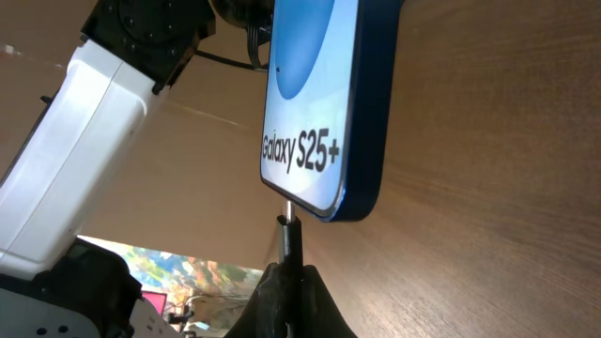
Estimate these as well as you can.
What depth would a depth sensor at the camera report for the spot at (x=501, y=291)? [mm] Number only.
272
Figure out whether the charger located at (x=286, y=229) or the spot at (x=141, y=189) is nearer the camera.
charger located at (x=286, y=229)
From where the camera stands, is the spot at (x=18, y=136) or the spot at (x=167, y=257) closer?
spot at (x=18, y=136)
